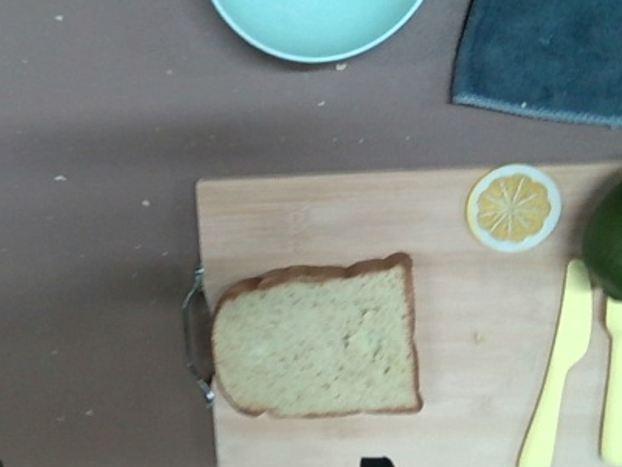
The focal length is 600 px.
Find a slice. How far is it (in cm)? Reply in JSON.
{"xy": [311, 340], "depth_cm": 41.3}
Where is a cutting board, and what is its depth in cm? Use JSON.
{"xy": [487, 304], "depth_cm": 41.1}
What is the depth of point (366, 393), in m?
0.42
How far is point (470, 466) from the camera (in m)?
0.45
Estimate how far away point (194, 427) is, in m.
0.48
